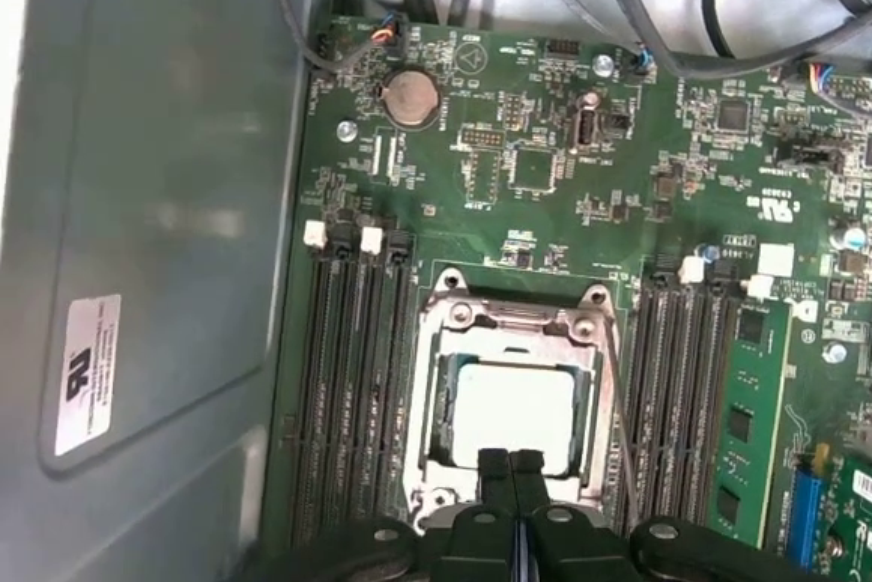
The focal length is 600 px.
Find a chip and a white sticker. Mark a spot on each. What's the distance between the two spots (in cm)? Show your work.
Chip: pixel (732, 110), depth ≈ 22.7 cm
White sticker: pixel (84, 381), depth ≈ 11.9 cm
Gap in the image plane ≈ 19.3 cm
Depth gap = 22.7 - 11.9 = 10.8 cm
Total distance = sqrt(gap in the image plane^2 + depth gap^2) = sqrt(19.3^2 + 10.8^2) = 22.1 cm
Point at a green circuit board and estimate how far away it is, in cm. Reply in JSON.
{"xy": [543, 203], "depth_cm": 22.8}
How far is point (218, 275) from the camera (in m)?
0.175
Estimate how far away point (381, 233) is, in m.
0.213
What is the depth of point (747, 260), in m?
0.227
